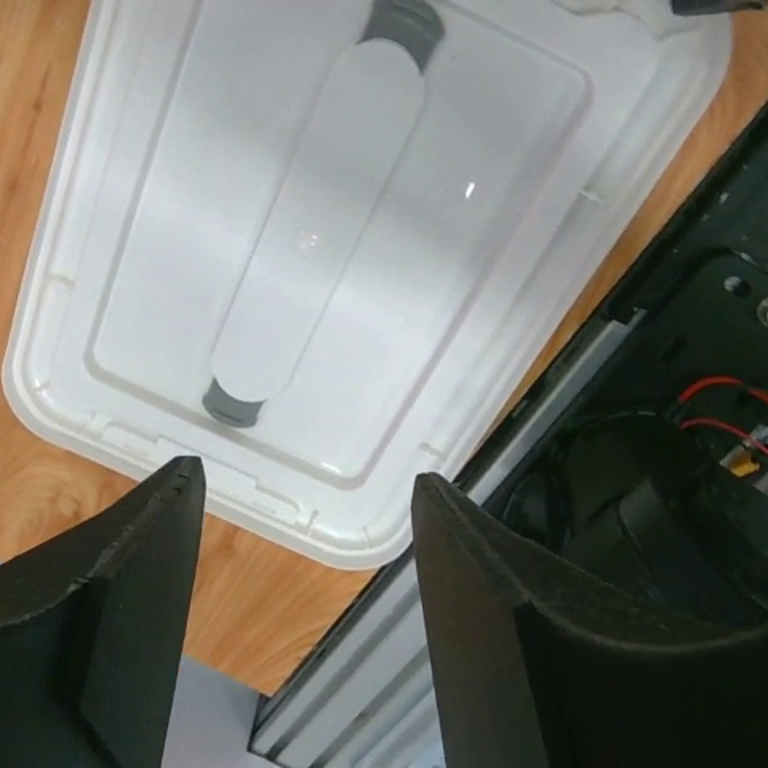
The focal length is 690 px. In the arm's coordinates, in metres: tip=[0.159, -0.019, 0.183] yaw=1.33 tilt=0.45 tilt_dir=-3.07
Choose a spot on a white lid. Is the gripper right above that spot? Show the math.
White lid: pixel (340, 207)
Where the gripper would land: (369, 265)
Error right in the image ≈ -0.013 m
Error up in the image ≈ 0.025 m
Image right, in the arm's axes = (cos(yaw), sin(yaw)) = (cos(1.33), sin(1.33)) = (0.238, 0.971)
Image up, in the arm's axes = (-sin(yaw), cos(yaw)) = (-0.971, 0.238)
Move = error right * image right + error up * image up = -0.013 * (0.238, 0.971) + 0.025 * (-0.971, 0.238) = (-0.027, -0.007) m
New position = tip + move = (0.159, -0.019) + (-0.027, -0.007) = (0.132, -0.026) m
Distance to move = sqrt((-0.027)^2 + (-0.007)^2) = 0.028 m
Lined up (within 0.02 m)? 0.028 >= 0.02, so no
